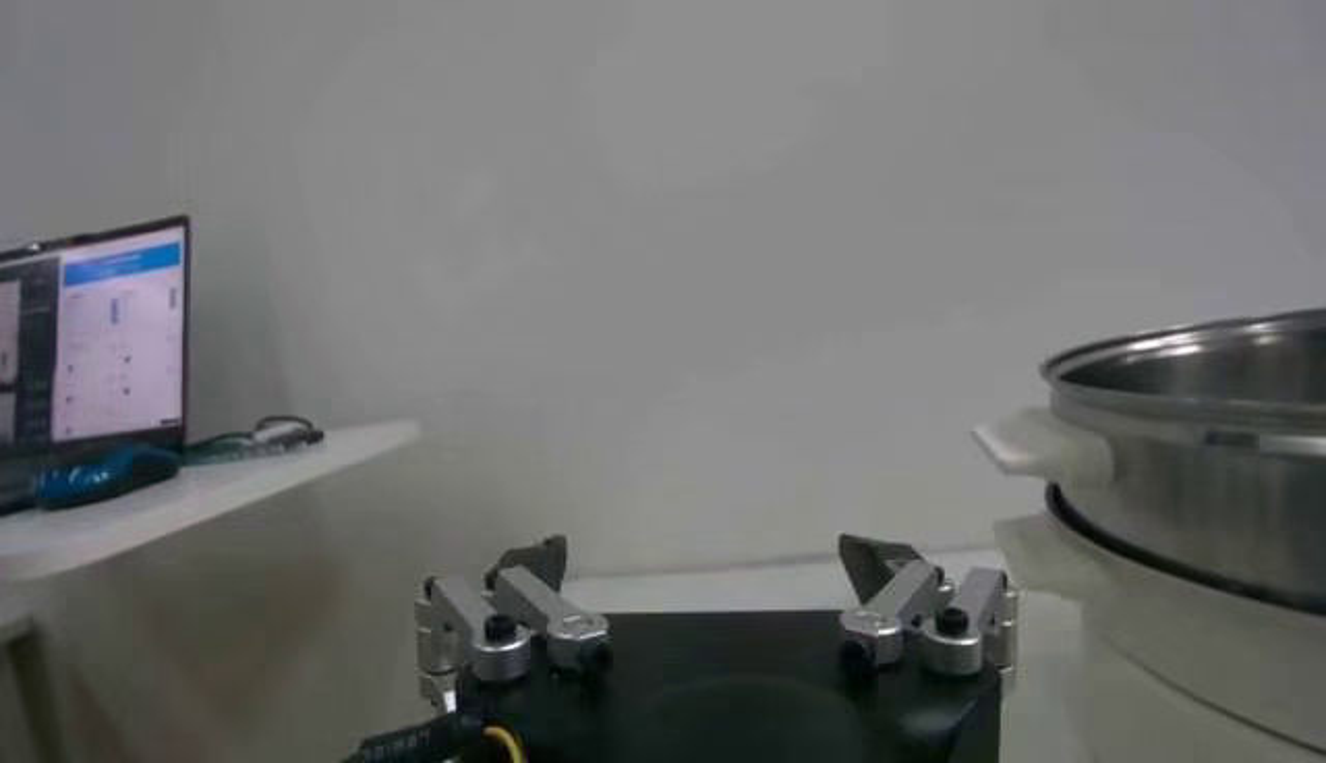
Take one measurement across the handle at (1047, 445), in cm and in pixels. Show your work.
Real size ≈ 7.0 cm
Endpoints: (972, 432), (1111, 456)
Apparent size = sqrt((1111 - 972)^2 + (456 - 432)^2) = 141 px
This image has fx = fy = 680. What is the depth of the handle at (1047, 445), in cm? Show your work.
Distance from the camera = focal length * real size / apparent size = 680 * 7.0 / 141 = 33.8 cm
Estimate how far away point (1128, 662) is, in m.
0.314
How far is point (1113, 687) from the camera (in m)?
0.326
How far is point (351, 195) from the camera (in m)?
0.762
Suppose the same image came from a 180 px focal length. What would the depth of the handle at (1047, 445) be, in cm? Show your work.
Distance from the camera = focal length * real size / apparent size = 180 * 7.0 / 141 = 8.9 cm
